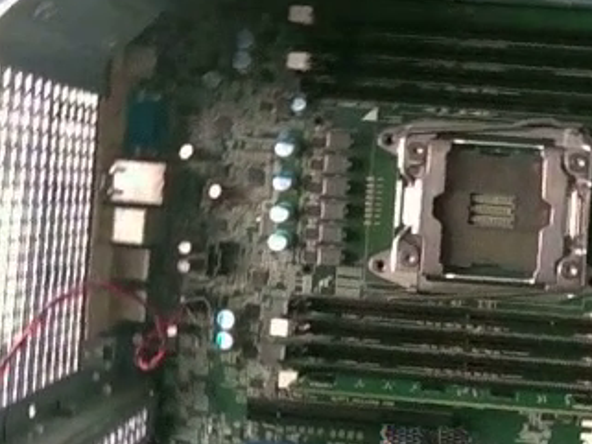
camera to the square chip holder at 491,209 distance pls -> about 31.2 centimetres
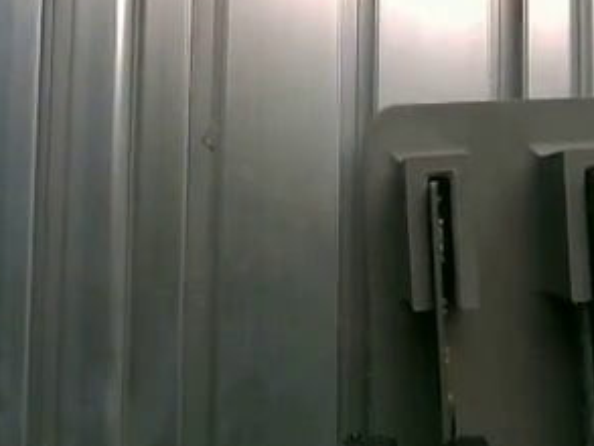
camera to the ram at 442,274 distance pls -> about 18.5 centimetres
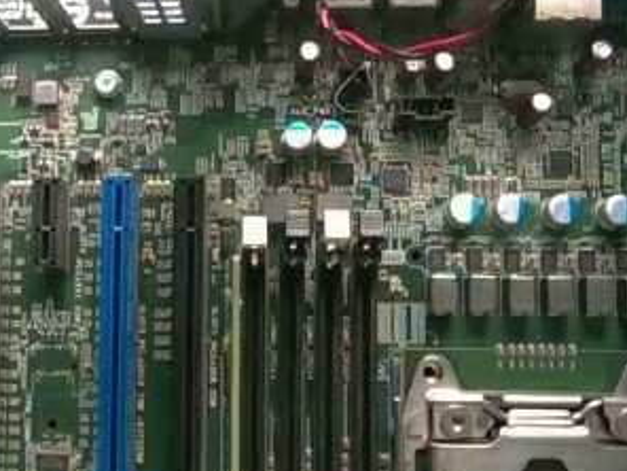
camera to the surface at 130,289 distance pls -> about 23.0 centimetres
